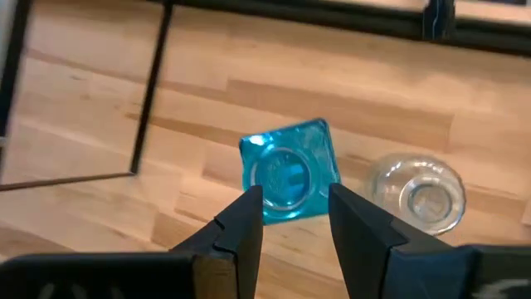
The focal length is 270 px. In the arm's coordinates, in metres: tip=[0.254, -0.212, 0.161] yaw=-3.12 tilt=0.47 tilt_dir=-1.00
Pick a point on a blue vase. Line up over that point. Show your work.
Blue vase: pixel (288, 157)
Going straight down, the gripper lands at: (312, 183)
Gap right in the picture ≈ -0.016 m
Gap up in the picture ≈ 0.016 m
Picture right, in the arm's axes = (cos(yaw), sin(yaw)) = (cos(-3.12), sin(-3.12)) = (-1.000, -0.022)
Picture up, in the arm's axes = (-sin(yaw), cos(yaw)) = (0.022, -1.000)
Move = gap right × picture right + gap up × picture up = -0.016 × (-1.000, -0.022) + 0.016 × (0.022, -1.000) = (0.016, -0.016) m
New position = tip + move = (0.254, -0.212) + (0.016, -0.016) = (0.270, -0.228) m
Distance to move = √(0.016² + (-0.016)²) = 0.023 m
Lined up before moving (within 0.02 m)? 0.023 ≥ 0.02, so no
